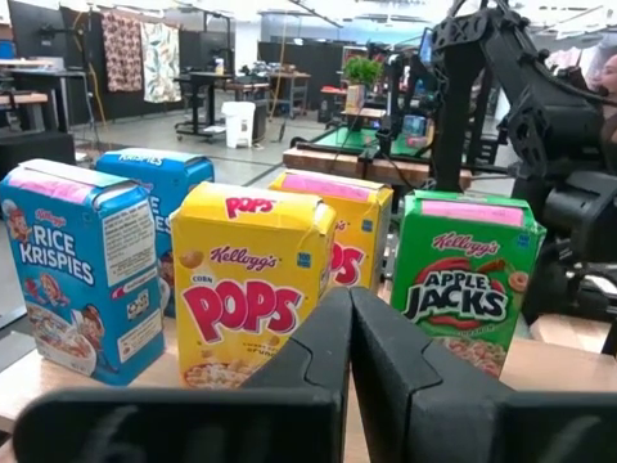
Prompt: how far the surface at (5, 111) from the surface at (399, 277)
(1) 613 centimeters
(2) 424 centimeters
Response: 2

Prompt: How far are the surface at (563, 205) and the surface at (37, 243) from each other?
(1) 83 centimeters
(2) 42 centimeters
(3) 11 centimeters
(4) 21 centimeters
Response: 2

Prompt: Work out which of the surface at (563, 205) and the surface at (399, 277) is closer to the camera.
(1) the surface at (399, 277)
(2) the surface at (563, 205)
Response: 1

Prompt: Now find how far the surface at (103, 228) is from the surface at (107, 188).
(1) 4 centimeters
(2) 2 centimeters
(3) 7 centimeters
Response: 2

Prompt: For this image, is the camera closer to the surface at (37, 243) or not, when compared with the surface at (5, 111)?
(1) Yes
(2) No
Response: 1

